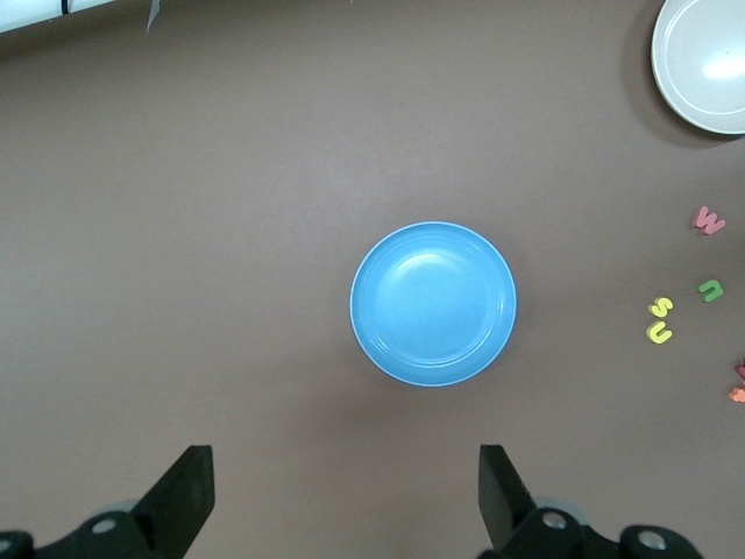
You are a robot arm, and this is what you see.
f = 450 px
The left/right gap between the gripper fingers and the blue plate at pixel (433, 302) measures 3.1in to the right.
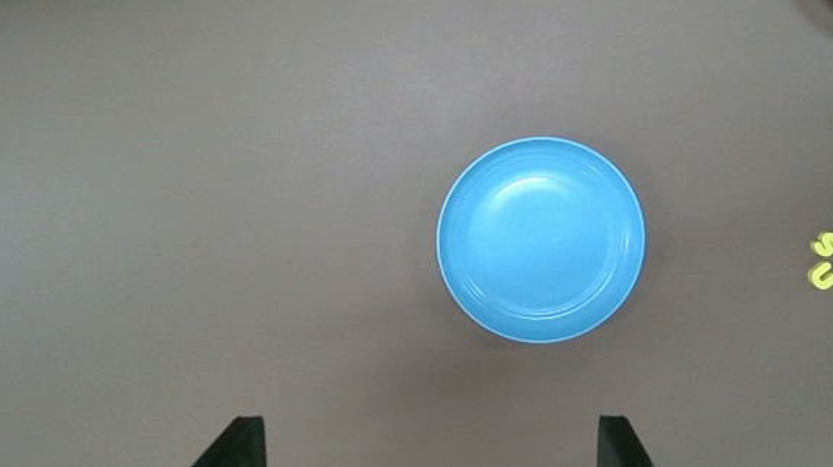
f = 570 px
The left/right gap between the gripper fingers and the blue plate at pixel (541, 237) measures 3.1in to the right.
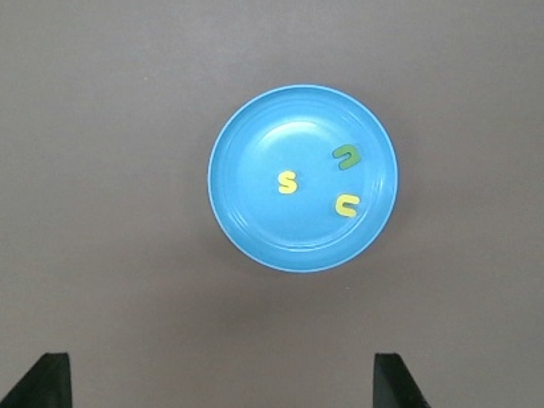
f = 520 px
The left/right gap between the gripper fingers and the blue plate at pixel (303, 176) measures 2.4in to the right.
